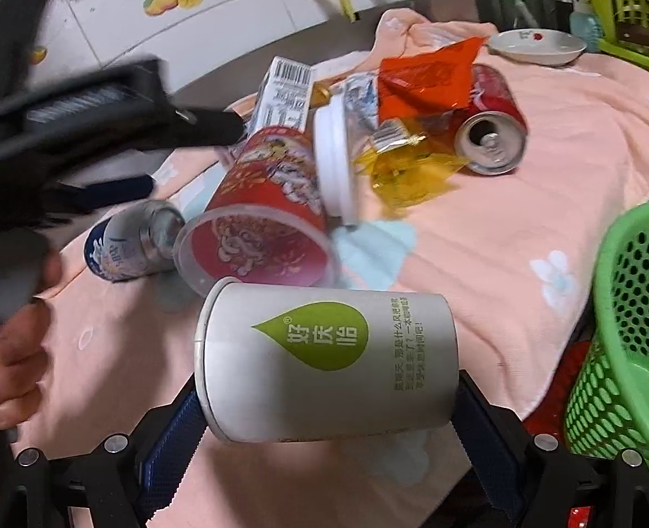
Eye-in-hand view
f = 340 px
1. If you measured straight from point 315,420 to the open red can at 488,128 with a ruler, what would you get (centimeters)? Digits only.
22.1
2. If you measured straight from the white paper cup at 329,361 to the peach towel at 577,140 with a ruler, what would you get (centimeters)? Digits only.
30.7
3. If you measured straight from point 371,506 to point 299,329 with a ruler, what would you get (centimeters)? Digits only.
9.8
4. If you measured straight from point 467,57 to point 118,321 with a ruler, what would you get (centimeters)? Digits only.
36.5
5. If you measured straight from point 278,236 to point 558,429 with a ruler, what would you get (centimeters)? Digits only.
38.5
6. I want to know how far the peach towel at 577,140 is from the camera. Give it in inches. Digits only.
9.3
